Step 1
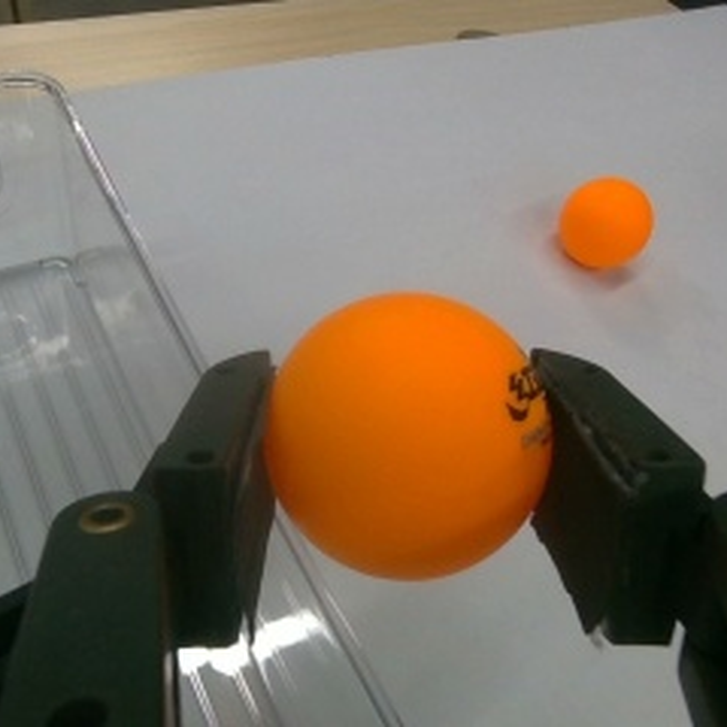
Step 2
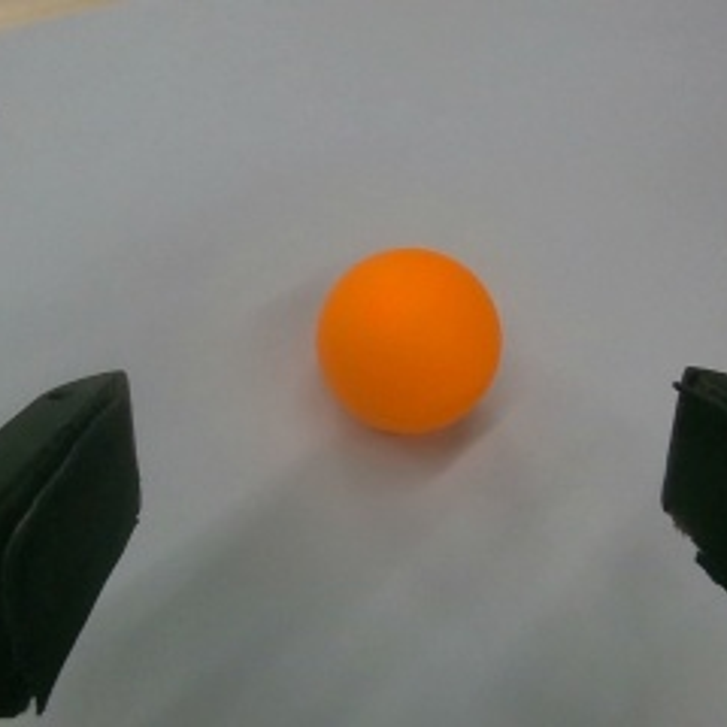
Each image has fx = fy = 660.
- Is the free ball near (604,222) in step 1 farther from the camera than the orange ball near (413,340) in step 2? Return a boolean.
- true
